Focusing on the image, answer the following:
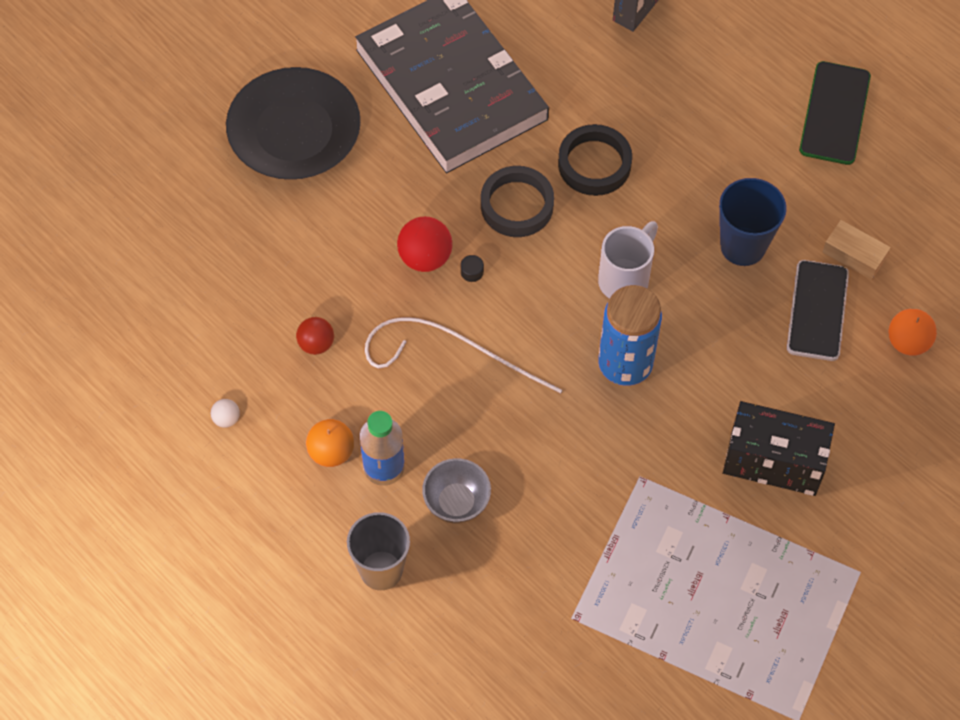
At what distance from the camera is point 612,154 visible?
8.896 feet

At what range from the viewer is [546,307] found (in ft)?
8.537

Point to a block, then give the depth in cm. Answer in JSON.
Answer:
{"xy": [856, 249], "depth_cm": 261.3}

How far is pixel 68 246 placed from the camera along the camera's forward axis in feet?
8.662

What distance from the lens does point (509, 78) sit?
272.9 centimetres

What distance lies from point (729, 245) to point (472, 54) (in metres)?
0.463

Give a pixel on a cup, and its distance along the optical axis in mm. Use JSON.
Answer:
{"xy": [379, 549], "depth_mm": 2435}

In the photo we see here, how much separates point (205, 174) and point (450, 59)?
37.5 centimetres

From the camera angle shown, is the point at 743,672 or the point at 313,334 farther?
the point at 313,334

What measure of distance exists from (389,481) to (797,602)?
0.526 metres

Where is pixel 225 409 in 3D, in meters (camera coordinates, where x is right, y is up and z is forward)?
(-0.321, -0.062, 2.492)

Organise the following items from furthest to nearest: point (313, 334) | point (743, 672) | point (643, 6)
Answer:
point (643, 6) > point (313, 334) > point (743, 672)

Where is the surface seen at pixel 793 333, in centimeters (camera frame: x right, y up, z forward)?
(40.9, 3.5, 257.7)

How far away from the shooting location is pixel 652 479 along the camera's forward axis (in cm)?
249.0

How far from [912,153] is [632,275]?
0.468 meters

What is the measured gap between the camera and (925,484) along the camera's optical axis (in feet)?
8.167

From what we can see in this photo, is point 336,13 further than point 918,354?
Yes

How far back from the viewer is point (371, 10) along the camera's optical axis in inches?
111.04

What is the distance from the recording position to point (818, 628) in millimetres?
2401
